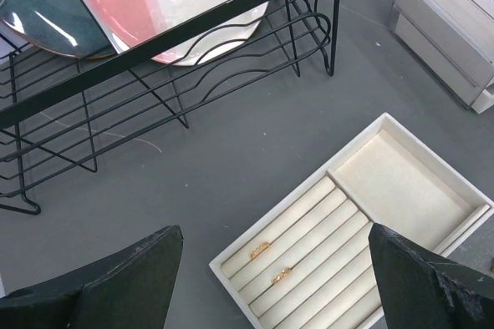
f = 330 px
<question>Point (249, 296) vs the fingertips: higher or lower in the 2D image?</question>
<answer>Point (249, 296) is lower in the 2D image.</answer>
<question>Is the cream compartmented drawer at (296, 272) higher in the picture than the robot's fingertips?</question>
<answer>No.</answer>
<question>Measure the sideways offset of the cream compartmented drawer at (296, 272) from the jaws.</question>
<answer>Roughly 2.1 cm right for the cream compartmented drawer at (296, 272).</answer>
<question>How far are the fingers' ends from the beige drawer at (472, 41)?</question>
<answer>That's about 26.5 cm.</answer>
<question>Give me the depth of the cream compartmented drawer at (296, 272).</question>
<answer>Around 30.4 cm.</answer>
